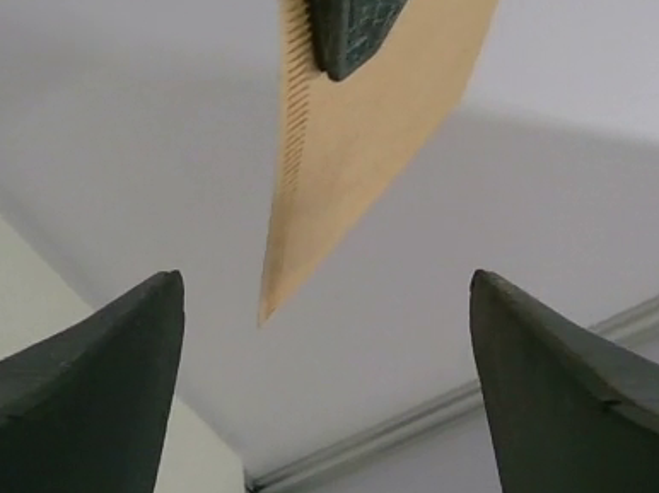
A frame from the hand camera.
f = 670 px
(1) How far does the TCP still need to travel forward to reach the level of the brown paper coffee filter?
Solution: Roughly 2.9 cm
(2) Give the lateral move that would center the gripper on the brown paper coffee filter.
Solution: Right by 0.6 cm
